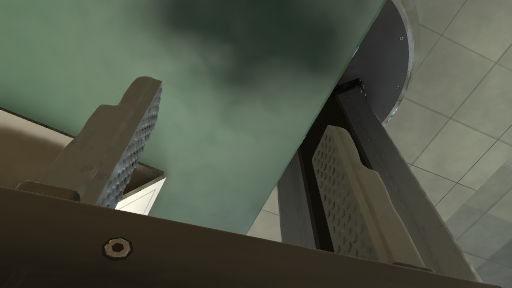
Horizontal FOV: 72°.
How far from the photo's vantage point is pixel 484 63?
102.7 cm

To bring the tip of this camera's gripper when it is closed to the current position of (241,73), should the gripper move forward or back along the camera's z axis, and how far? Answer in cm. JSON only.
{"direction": "forward", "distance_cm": 7.1}

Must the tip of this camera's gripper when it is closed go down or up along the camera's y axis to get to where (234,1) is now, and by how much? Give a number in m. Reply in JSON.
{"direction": "up", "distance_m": 0.072}

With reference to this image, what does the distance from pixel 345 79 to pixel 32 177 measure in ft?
2.160

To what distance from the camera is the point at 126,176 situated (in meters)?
0.111

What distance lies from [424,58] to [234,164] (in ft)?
3.108

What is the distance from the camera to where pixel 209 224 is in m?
0.294

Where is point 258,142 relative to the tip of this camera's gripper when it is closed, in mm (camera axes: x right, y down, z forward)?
(8, 8, 99)

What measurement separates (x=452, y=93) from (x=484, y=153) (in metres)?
0.283

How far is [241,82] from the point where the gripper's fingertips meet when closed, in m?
0.081

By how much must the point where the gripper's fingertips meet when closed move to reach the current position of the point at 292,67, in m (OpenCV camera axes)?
(0.029, -0.039, 0.069)

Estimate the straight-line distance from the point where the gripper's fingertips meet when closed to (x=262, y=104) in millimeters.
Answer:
86

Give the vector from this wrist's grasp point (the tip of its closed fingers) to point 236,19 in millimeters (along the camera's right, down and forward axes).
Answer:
(-6, -64, 54)

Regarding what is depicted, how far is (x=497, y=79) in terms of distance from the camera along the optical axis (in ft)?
3.456

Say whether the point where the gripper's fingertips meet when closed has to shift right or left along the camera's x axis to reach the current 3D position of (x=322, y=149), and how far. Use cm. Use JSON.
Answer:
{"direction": "right", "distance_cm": 3.5}

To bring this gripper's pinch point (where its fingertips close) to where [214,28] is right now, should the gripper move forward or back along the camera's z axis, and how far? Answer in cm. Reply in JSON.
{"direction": "forward", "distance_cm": 5.6}

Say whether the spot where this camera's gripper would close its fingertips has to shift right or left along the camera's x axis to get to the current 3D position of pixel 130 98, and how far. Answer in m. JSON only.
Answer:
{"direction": "left", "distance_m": 0.038}

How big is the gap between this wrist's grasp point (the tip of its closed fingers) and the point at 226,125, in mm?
93

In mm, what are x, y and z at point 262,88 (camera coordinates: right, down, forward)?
(4, -36, 229)

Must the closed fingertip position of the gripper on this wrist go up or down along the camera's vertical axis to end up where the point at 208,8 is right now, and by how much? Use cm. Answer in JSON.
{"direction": "up", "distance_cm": 6.9}
